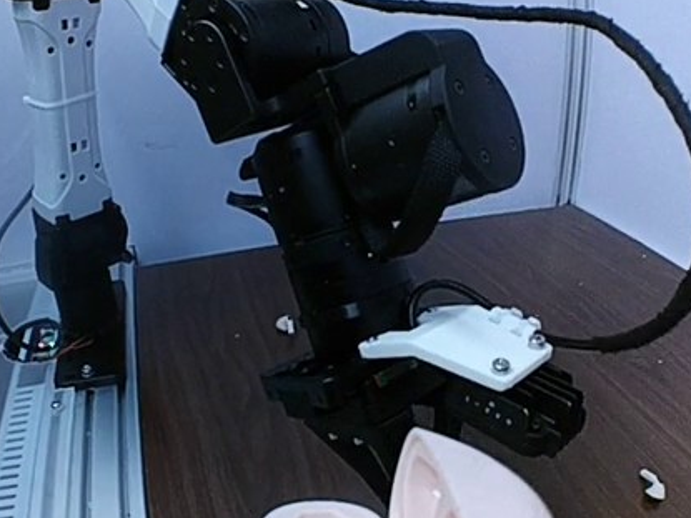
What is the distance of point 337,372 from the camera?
0.240 metres

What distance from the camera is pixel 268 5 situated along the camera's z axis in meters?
0.236

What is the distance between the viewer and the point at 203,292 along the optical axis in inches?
25.02

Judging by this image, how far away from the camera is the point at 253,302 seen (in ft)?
2.019

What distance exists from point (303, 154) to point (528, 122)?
741mm

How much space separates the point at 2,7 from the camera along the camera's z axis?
55.7 cm

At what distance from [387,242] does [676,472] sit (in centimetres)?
32.8

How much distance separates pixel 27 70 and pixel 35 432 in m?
0.300

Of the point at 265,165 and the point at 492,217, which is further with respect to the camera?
the point at 492,217

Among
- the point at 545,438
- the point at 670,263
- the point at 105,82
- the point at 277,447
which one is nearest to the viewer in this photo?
the point at 545,438

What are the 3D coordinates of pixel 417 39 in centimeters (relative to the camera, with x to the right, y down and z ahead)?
(2.7, -8.0, 19.6)

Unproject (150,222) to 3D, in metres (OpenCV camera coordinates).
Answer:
(-0.262, -0.051, 0.733)

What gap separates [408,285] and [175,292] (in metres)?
0.436

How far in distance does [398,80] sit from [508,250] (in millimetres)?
572

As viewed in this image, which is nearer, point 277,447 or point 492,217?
point 277,447

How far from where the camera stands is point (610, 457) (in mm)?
394

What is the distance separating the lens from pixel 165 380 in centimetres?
48.3

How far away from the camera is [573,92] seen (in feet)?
2.882

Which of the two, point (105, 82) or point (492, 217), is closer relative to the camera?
point (105, 82)

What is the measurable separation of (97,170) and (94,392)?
19.8 centimetres

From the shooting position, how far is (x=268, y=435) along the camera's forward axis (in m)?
0.423

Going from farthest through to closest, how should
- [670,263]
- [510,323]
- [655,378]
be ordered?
[670,263]
[655,378]
[510,323]

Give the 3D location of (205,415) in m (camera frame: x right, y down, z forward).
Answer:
(-0.114, 0.128, 0.442)
